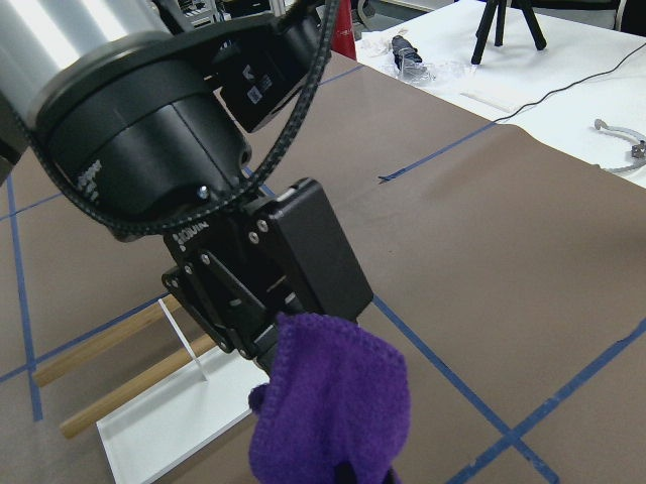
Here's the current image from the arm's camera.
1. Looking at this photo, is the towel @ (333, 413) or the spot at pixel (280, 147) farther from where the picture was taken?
The spot at pixel (280, 147)
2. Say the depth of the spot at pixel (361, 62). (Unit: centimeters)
138.7 centimeters
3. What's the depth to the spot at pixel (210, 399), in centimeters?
51.2 centimeters
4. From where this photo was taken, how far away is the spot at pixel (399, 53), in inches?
50.5 inches
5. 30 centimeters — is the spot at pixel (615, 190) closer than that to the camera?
No
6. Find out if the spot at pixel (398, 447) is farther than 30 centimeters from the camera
No
